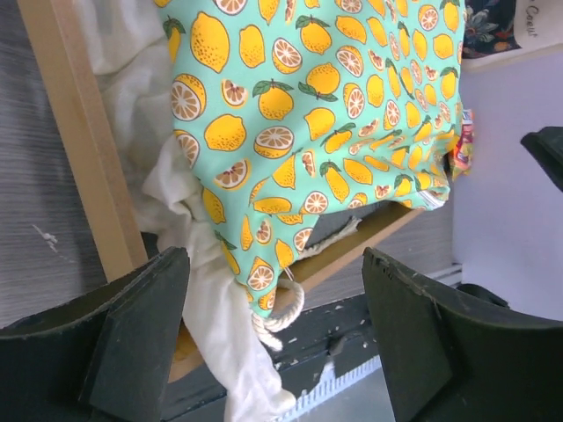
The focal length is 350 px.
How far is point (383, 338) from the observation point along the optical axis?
0.115 m

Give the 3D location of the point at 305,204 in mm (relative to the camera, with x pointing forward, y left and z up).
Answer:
(199, -13, 5)

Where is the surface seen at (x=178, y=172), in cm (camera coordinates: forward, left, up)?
(17.8, 5.4, 2.1)

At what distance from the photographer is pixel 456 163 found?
2.348 feet

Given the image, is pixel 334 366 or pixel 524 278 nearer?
pixel 334 366

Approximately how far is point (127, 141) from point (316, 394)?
1.278 feet

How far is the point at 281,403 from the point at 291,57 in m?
0.189

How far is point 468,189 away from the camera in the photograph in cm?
79.9

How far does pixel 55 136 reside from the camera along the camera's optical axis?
233 mm

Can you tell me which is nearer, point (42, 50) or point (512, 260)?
point (42, 50)

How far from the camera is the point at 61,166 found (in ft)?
0.773

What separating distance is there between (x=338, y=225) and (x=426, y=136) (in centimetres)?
10.9

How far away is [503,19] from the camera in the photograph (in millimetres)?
610

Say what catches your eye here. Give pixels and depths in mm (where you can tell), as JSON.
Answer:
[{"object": "hanging ruffle", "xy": [219, 334], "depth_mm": 177}, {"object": "rope tie", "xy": [288, 314]}]

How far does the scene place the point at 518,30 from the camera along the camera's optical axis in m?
0.615

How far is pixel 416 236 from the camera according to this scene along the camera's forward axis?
646 mm

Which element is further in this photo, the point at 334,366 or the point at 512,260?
the point at 512,260

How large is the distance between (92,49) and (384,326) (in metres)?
0.184
